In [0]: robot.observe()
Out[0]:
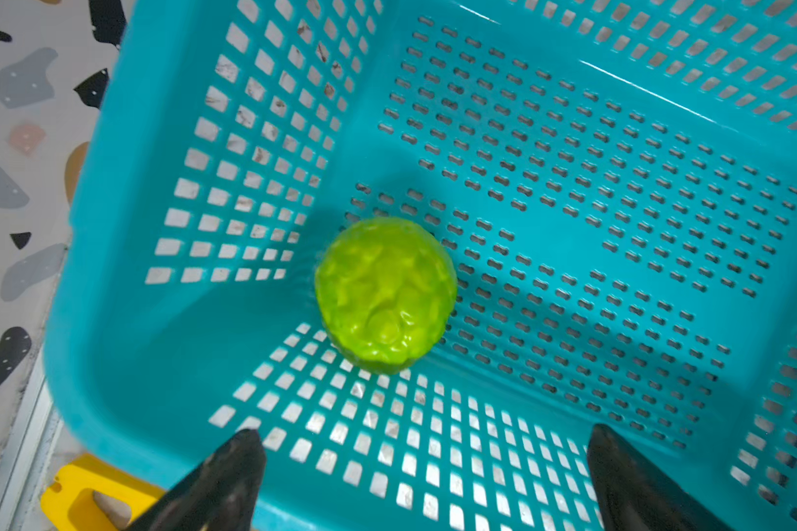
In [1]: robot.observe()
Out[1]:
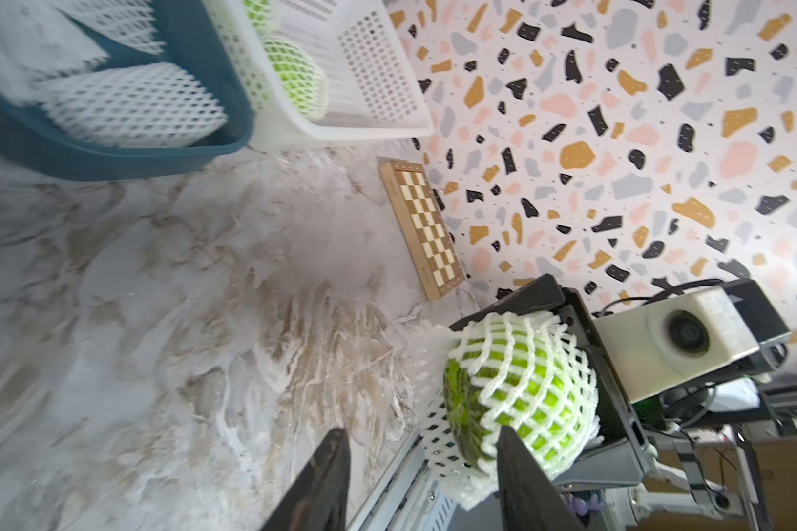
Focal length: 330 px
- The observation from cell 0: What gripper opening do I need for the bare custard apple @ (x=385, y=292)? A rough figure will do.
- Looks like 6 cm.
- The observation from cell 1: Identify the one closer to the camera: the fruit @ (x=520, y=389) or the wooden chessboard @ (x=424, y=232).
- The fruit is the nearer one.
